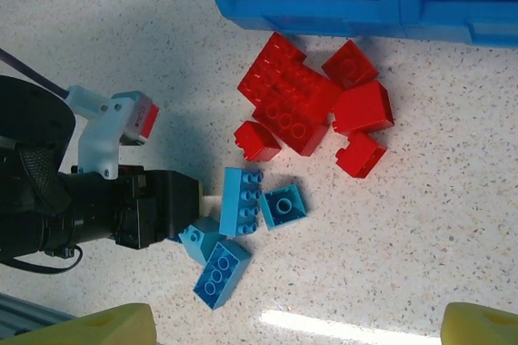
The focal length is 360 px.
In tool coordinates, the vertical delta from the gripper's pointing axis to the tray @ [400, 16] is 3 in up.
The sideways correction needed to align the end effector with the tray @ [400, 16] is 3 in to the right.
The forward offset of the tray @ [400, 16] from the gripper's fingertips along the tool axis is 7 in.
